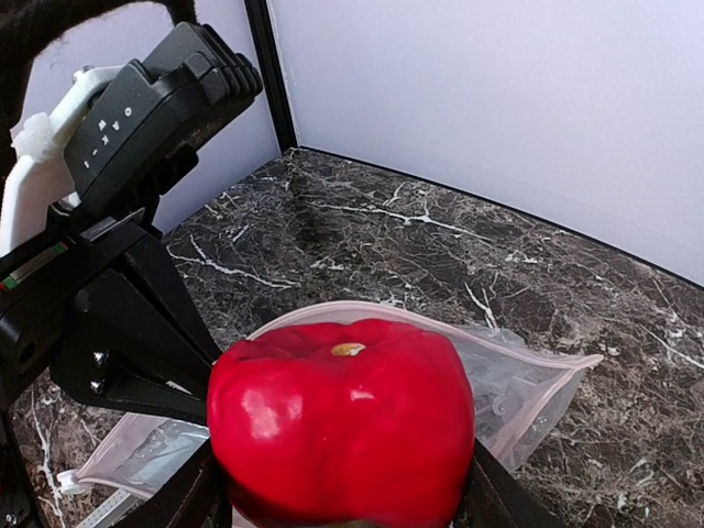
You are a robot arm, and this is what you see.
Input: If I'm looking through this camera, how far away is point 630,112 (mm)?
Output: 340 millimetres
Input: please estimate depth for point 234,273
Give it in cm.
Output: 49.8 centimetres
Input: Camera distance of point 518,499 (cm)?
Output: 6.0 centimetres
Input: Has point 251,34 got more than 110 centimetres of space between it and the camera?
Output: no
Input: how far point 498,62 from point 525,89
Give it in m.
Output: 0.051 metres
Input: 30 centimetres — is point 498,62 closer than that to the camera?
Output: no
